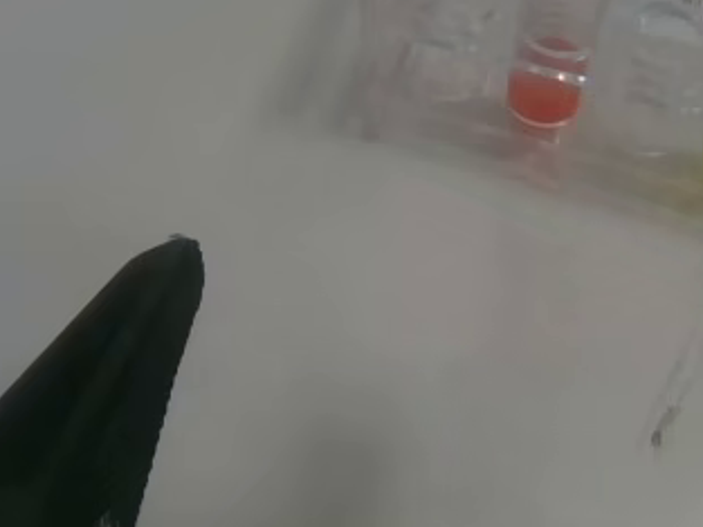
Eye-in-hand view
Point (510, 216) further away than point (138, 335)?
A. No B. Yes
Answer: B.
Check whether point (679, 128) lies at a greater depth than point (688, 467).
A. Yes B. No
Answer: A.
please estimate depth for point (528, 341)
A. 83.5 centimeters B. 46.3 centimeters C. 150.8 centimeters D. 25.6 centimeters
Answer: D.
